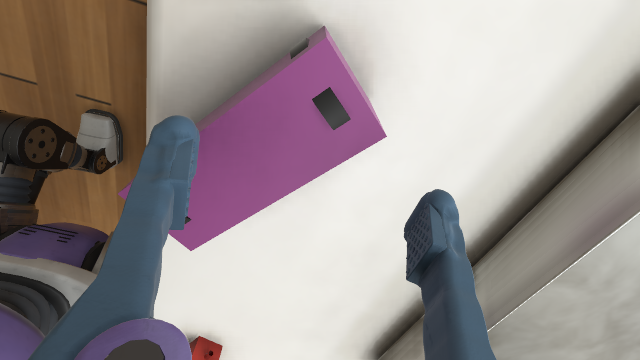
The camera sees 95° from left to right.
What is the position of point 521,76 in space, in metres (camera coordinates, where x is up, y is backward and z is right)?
(0.066, -0.186, 0.128)

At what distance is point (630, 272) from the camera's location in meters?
0.276

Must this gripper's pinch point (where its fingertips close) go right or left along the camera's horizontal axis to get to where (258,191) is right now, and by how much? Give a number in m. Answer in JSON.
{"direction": "left", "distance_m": 0.031}

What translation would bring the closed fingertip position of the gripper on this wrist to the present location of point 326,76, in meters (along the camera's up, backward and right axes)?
(0.046, 0.006, 0.006)

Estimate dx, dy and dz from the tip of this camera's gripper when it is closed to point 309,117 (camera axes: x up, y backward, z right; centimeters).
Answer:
(3.0, -0.4, -0.1)

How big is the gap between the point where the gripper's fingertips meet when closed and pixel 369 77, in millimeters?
90

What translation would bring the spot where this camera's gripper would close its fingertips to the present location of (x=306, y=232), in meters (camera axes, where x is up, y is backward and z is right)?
(-0.046, -0.120, -0.008)

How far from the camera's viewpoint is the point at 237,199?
166 mm

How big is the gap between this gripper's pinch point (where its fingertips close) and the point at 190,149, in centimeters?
5.4

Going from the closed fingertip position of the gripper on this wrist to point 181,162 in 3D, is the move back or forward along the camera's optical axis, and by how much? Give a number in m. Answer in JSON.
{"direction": "back", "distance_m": 0.038}

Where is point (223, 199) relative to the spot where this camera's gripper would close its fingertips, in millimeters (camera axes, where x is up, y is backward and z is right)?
(-11, -30, -51)

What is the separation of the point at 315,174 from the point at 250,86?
0.062 metres

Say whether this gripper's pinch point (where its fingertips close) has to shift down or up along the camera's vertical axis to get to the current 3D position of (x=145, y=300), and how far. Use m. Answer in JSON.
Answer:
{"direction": "down", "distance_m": 0.025}

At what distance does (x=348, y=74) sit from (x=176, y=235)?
138 mm

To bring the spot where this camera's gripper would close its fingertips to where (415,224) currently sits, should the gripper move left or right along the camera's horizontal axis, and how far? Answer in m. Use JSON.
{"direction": "right", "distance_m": 0.048}

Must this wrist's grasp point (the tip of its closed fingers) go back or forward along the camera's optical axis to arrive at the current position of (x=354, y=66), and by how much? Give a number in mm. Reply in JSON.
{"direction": "forward", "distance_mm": 47}

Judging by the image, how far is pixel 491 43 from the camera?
6.93 inches

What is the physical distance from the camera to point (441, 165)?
0.220m

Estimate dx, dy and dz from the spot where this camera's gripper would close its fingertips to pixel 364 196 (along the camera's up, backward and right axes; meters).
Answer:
(-0.013, -0.100, 0.039)
